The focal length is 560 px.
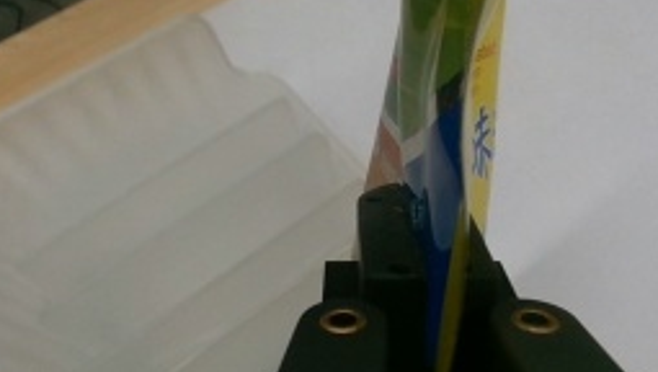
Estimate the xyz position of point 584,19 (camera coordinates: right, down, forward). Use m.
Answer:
(0.154, -0.100, 0.331)

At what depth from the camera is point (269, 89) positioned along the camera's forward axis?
1.083 ft

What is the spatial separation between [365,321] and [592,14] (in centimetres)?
32.6

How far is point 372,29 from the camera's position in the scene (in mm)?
345

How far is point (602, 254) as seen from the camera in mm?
256

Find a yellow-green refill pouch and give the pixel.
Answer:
(450, 133)

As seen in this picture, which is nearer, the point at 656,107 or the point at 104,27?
the point at 656,107

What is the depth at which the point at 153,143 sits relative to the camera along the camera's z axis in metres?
0.266

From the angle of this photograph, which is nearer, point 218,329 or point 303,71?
point 218,329

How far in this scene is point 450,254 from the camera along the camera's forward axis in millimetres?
80

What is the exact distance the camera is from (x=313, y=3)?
1.189 ft

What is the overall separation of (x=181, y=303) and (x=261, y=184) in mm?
72

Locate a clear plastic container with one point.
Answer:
(127,238)

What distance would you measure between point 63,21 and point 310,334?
0.415m

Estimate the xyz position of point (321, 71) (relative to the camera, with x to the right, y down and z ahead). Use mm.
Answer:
(-4, -67, 332)

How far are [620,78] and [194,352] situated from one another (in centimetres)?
26.5

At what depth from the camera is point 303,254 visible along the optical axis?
0.272 metres

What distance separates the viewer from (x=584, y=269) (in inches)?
10.00

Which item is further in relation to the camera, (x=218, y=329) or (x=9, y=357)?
(x=218, y=329)
